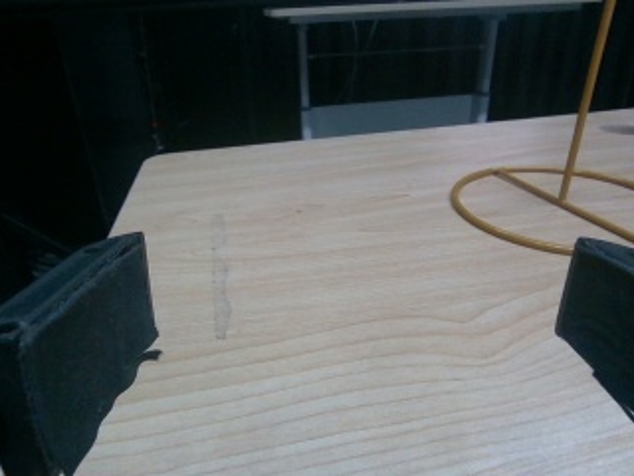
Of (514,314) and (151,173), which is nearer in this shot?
(514,314)

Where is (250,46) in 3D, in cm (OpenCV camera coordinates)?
(-23.9, -69.0, 154.8)

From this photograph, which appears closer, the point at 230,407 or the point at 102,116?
the point at 230,407

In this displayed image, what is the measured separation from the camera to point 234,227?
0.322 m

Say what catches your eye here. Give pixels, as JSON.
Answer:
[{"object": "wire stand", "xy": [575, 209]}]

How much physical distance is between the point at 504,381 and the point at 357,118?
67.93 inches

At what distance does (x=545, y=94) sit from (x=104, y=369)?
104.94 inches

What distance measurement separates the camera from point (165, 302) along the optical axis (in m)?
0.241

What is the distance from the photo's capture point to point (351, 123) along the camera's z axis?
1.817 metres

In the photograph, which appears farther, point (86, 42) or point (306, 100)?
point (306, 100)

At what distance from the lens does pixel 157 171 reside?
0.448 metres

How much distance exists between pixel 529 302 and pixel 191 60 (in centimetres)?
173.8

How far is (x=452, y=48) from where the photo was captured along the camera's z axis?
5.995 feet

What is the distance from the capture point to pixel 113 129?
1284mm

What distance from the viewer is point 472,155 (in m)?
0.448

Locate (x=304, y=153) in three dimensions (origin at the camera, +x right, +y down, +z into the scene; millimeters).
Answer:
(-14, -94, 479)

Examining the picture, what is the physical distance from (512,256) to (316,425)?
170 millimetres

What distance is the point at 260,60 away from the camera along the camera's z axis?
1590 millimetres
